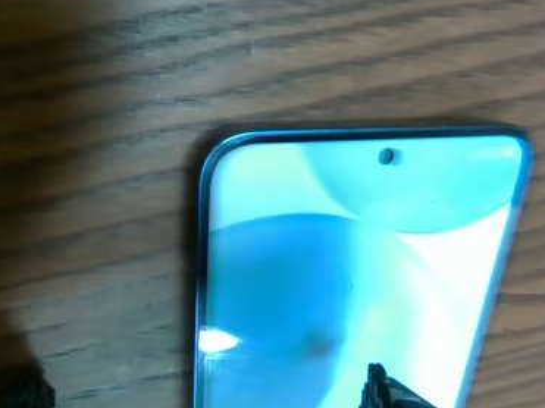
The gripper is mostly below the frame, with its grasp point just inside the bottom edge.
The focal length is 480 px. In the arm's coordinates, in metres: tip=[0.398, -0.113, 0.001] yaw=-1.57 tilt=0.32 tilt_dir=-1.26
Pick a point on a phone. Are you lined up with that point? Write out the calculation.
Phone: pixel (359, 217)
Going straight down, the gripper lands at: (194, 376)
Offset right in the picture: about 0.033 m
Offset up in the picture: about 0.034 m
Picture right, in the arm's axes = (cos(yaw), sin(yaw)) = (cos(-1.57), sin(-1.57)) = (0.001, -1.000)
Picture up, in the arm's axes = (-sin(yaw), cos(yaw)) = (1.000, 0.001)
Move = offset right * picture right + offset up * picture up = 0.033 * (0.001, -1.000) + 0.034 * (1.000, 0.001) = (0.034, -0.033) m
Goal = tip + move = (0.398, -0.113) + (0.034, -0.033) = (0.432, -0.146) m
Distance to move = sqrt(0.034^2 + (-0.033)^2) = 0.047 m
Lined up (within 0.02 m)? 0.047 >= 0.02, so no
